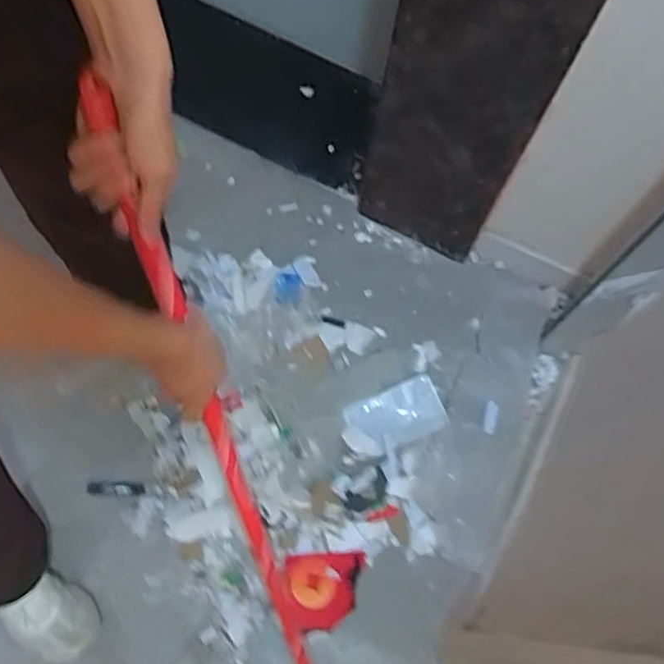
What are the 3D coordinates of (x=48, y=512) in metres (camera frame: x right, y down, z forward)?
(-0.487, 0.310, 1.084)

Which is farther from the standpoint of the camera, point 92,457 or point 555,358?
point 555,358

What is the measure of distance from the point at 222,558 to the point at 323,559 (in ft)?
0.560

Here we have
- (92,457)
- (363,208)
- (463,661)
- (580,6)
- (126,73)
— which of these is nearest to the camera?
(126,73)

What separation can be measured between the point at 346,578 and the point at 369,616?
0.072m

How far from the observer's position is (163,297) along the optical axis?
0.523 meters

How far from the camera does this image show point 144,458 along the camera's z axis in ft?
3.705

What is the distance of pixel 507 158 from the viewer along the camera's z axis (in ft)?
3.477

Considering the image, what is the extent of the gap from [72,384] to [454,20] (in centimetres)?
86.8

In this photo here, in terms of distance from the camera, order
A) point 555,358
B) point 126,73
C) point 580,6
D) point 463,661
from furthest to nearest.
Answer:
point 555,358, point 463,661, point 580,6, point 126,73

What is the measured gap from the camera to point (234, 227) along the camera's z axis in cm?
132.5

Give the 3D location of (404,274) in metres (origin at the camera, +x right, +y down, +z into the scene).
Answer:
(0.150, -0.119, 1.329)

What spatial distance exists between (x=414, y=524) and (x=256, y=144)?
0.884 metres

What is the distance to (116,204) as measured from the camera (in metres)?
0.486

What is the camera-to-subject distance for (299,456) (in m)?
1.126

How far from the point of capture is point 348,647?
103.6 centimetres

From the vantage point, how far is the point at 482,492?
3.453 ft

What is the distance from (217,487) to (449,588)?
42.9cm

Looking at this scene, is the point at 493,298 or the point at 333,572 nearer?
the point at 333,572

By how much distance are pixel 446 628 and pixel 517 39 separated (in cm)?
89.8

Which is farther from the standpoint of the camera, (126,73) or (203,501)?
(203,501)

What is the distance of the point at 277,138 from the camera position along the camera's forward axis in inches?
57.37

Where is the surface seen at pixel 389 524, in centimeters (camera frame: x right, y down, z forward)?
(9.9, 33.3, 109.3)
